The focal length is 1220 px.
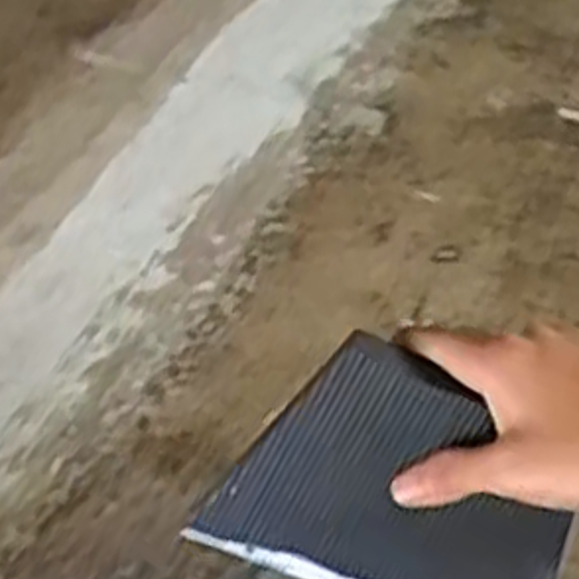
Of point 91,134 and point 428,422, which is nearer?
point 428,422

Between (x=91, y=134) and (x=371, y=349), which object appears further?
(x=91, y=134)

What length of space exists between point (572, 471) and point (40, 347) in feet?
1.192

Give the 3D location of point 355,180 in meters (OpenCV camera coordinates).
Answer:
(0.040, -0.065, 0.729)

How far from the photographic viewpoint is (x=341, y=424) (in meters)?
0.447

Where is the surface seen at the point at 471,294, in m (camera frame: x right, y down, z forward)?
(0.098, 0.003, 0.654)

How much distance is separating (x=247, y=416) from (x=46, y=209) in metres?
0.213

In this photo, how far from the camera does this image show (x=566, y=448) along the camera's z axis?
0.396m

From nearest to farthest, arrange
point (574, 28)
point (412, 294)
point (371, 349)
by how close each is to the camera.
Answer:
point (371, 349)
point (412, 294)
point (574, 28)

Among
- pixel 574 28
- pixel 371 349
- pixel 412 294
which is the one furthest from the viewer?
pixel 574 28

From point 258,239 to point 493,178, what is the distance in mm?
143

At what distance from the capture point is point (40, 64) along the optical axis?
34.01 inches

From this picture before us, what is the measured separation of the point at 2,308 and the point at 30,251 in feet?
0.149

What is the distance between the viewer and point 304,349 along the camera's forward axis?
0.648 metres

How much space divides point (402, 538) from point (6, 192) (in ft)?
1.330

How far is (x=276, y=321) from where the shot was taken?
26.25 inches

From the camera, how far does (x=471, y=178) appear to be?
2.351 feet

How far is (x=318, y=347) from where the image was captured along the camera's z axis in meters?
0.648

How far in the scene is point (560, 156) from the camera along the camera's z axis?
71.8cm

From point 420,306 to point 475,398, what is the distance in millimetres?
224

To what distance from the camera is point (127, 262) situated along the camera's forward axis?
0.713m

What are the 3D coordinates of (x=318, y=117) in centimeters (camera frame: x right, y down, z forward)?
(1.9, -11.1, 78.4)

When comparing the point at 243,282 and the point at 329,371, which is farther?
the point at 243,282
